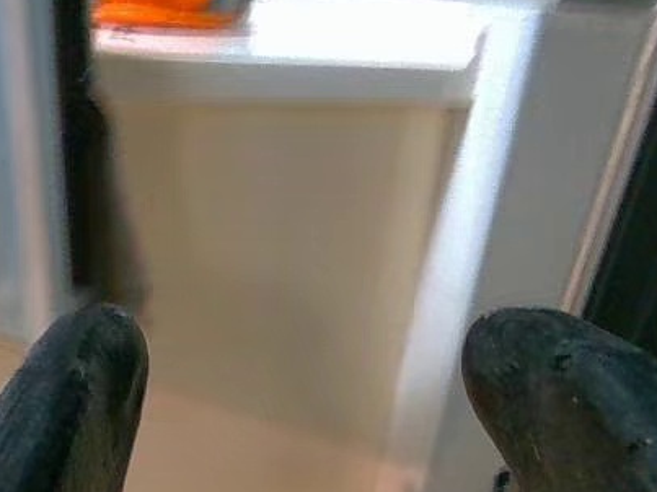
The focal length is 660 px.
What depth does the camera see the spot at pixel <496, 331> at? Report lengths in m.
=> 0.096 meters
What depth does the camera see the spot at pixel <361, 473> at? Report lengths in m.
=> 0.853 meters
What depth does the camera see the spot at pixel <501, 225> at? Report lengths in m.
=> 0.670 meters
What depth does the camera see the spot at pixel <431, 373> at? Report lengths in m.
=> 0.791 meters
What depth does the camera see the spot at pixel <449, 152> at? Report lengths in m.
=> 0.684 meters
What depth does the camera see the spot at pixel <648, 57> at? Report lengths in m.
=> 0.641 meters
